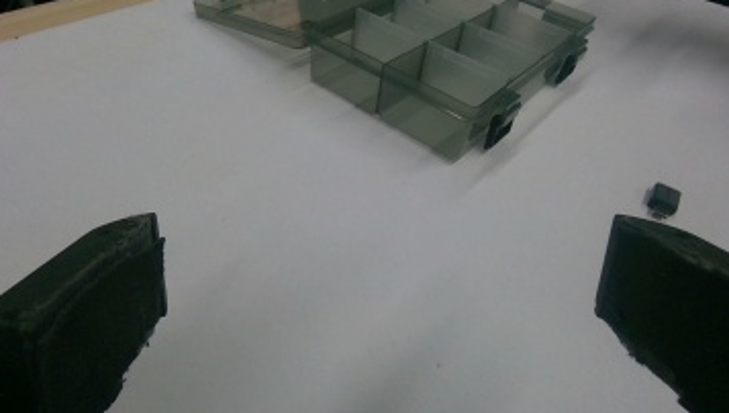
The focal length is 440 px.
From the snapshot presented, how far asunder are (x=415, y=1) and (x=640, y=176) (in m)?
0.202

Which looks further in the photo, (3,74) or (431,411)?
(3,74)

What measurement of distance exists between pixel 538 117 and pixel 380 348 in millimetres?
218

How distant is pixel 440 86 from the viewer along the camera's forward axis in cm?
30.8

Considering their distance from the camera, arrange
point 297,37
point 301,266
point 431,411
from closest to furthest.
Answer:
point 431,411, point 301,266, point 297,37

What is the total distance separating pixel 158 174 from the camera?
246mm

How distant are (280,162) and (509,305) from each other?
0.487 feet

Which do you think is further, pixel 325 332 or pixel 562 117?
pixel 562 117

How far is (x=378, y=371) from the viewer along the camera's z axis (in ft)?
0.617

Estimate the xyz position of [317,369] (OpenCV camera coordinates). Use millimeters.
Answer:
(-20, 68, 185)

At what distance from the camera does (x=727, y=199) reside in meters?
0.290

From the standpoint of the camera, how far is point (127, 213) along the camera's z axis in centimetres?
22.6

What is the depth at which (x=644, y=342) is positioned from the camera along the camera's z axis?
0.266 feet

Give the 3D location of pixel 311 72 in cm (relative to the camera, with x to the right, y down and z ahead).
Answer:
(-3.9, -9.7, 31.8)

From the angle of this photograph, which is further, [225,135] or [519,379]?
[225,135]

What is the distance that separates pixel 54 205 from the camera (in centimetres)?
22.3

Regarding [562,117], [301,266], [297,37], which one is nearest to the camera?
[301,266]

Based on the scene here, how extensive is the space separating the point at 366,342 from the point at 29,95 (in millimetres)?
273

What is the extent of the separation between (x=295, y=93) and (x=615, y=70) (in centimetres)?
27.9

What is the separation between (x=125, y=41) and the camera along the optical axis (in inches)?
13.18

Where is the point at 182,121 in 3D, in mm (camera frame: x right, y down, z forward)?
(-117, -55, 278)

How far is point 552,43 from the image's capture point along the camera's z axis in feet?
1.116

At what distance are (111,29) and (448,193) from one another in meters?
0.299
